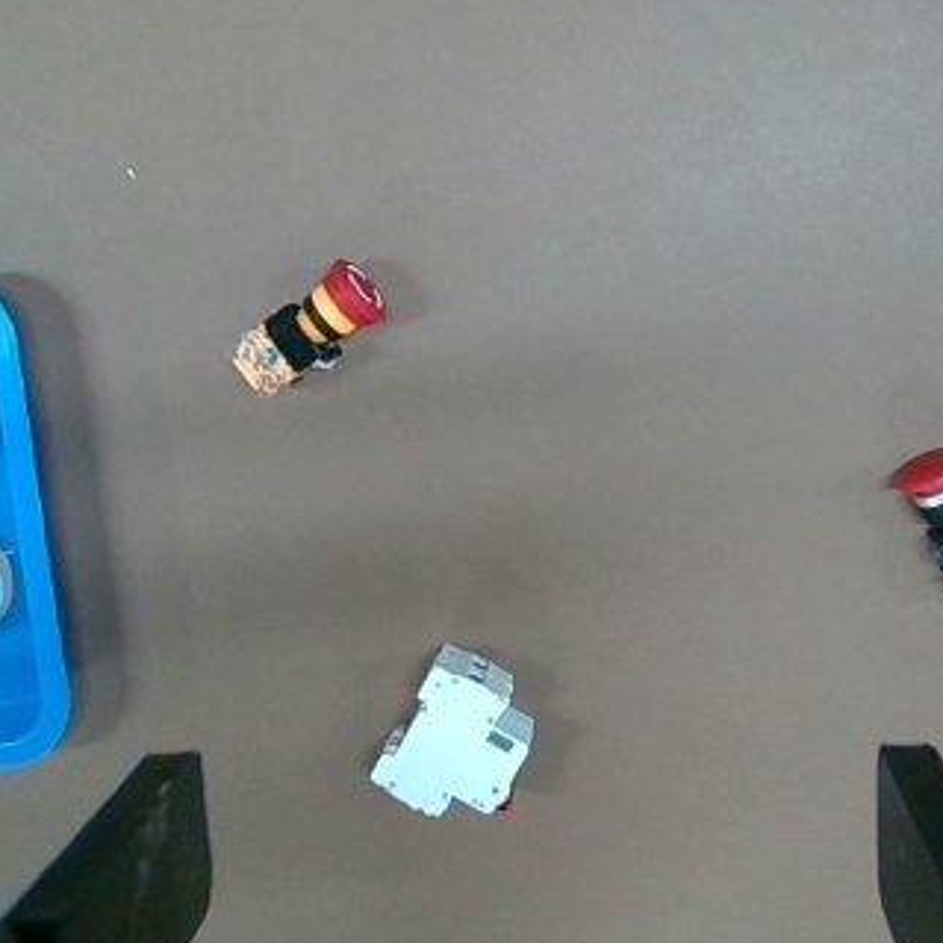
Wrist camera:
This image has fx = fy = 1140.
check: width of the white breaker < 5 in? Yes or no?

Yes

